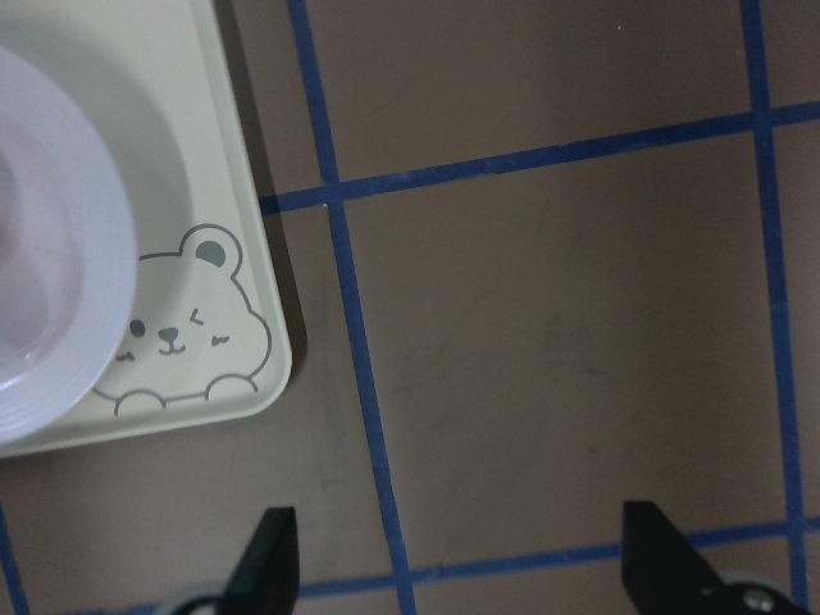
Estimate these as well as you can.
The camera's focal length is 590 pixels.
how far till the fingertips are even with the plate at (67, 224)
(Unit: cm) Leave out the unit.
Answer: 18.7
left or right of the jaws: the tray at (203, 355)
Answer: left
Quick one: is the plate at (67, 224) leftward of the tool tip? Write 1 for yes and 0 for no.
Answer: 1
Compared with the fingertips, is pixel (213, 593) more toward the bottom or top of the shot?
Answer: bottom
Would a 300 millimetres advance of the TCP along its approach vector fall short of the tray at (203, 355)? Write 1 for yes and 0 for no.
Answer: 0
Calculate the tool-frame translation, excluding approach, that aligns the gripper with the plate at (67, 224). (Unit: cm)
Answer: 21.0 left, then 8.9 up
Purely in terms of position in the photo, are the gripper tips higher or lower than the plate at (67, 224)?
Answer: lower
